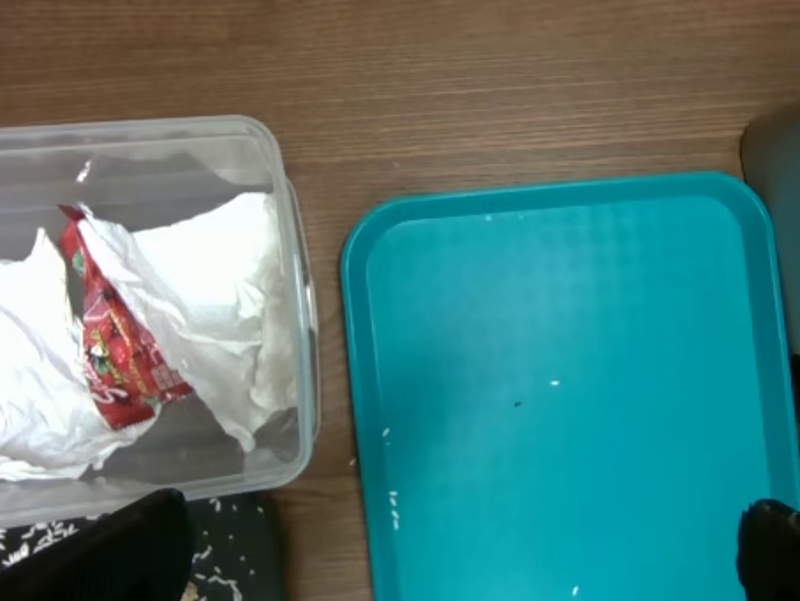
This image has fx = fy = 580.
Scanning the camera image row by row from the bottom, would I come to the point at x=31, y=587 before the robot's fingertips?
yes
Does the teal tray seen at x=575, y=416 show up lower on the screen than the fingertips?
no
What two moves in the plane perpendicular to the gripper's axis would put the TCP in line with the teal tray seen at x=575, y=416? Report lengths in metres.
right: 0.074 metres and down: 0.164 metres
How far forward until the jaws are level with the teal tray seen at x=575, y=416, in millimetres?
about 257 millimetres
